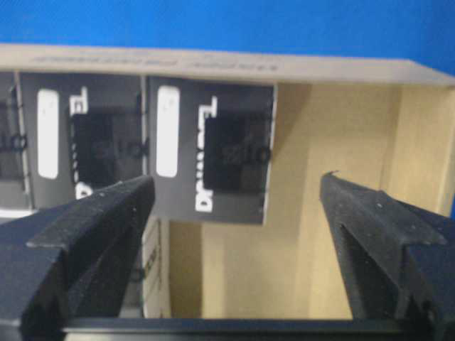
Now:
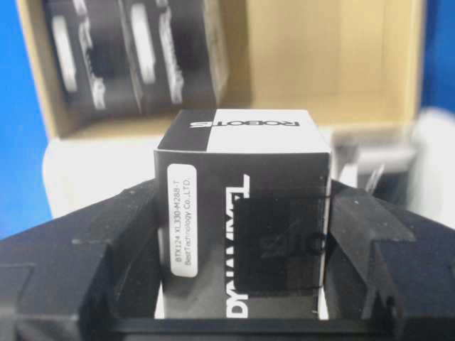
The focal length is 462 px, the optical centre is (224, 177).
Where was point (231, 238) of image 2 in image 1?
out of view
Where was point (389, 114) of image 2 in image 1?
out of view
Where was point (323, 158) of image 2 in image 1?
moved
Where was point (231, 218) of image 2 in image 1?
out of view
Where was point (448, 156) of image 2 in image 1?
out of view
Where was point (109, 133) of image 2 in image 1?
out of view
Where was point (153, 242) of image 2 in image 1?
on the gripper
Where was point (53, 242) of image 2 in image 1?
on the gripper
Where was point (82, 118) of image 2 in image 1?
out of view
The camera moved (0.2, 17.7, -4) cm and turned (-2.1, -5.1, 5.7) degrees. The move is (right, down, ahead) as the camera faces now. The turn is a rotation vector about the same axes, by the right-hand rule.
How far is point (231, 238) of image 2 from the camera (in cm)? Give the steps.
Match in image 1: out of view, so can't triangulate
Estimated depth ≈ 12.6 cm
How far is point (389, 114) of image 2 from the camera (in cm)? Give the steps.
Match in image 1: out of view, so can't triangulate
Estimated depth ≈ 27.8 cm
